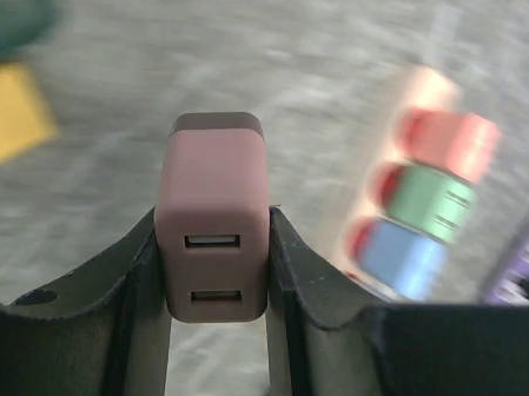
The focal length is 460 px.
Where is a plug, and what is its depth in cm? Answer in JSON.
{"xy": [213, 203], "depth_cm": 10.3}
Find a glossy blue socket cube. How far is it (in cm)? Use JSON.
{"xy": [404, 259], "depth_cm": 31.2}
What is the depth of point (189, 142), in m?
0.120
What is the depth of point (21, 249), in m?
0.254
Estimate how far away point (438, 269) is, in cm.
44.8
